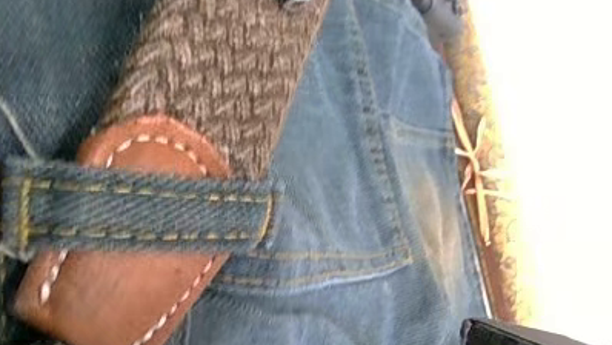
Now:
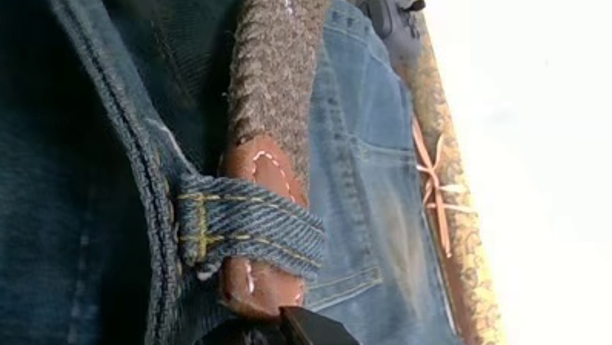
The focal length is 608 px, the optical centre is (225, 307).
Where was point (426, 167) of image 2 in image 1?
[466, 150]
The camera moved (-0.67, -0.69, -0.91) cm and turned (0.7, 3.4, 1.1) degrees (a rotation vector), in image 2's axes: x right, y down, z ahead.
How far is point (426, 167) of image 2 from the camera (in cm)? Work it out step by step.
In image 1: (466, 150)
Lens distortion: small
Without the rotation = (466, 150) rotated by (-0.7, -3.4, -1.1) degrees = (422, 157)
Parallax in y = 157 - 167 = -10 px
Pixels from centre = 157 - 307 = -150 px
Depth = (focal length × move down - pixels from centre × move ahead) / parallax = (608 × (-0.69) - (-150) × (-0.91)) / (-10) = (-419.52 - 136.5) / (-10) = -556.02 / (-10) = 55.6 cm
